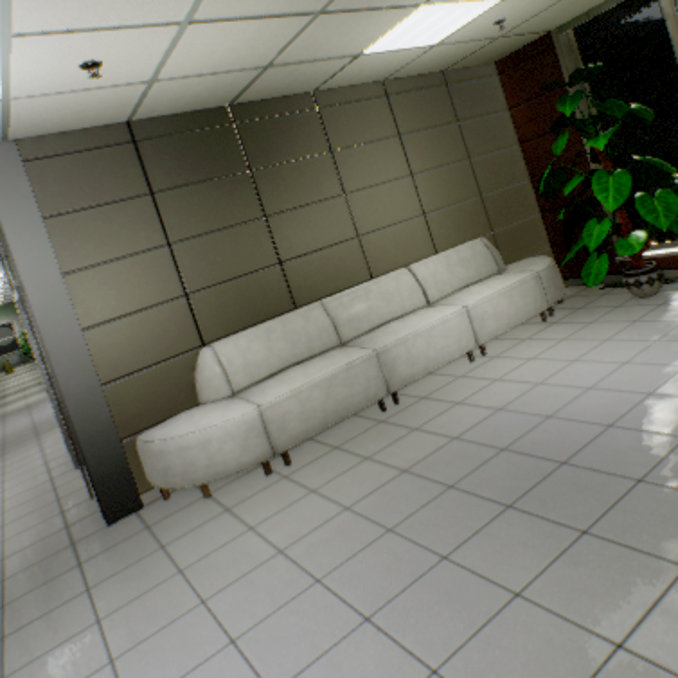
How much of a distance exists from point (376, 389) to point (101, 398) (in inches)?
93.7

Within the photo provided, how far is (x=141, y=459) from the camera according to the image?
5.27 metres

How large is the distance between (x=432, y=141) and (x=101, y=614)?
5.71 metres

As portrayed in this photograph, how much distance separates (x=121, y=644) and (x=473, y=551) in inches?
77.3

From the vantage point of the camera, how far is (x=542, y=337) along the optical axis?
20.0 feet

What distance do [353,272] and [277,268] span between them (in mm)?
898

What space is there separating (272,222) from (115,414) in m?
2.29

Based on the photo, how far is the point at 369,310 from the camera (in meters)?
6.15

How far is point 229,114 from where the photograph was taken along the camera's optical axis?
5.60 metres

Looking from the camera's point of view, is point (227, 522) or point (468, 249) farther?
point (468, 249)

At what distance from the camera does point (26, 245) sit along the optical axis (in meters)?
4.79

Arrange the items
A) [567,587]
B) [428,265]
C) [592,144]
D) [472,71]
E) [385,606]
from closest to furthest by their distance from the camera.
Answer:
[567,587] < [385,606] < [592,144] < [428,265] < [472,71]

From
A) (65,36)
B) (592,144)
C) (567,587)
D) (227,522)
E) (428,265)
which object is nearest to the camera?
(567,587)

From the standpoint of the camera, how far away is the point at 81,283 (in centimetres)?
503

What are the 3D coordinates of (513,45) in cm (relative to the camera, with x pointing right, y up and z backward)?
(221, 371, -669)

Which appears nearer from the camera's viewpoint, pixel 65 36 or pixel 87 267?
pixel 65 36

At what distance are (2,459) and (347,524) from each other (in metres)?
7.55

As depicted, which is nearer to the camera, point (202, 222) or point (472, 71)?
point (202, 222)

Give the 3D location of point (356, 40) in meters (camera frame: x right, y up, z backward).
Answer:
(0.16, 2.63, -4.70)

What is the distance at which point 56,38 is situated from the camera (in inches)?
124

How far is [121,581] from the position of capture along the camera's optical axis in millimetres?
4158

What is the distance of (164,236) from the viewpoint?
5.34 metres

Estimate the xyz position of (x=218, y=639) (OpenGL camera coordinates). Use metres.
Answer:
(-0.59, -1.46, -3.19)
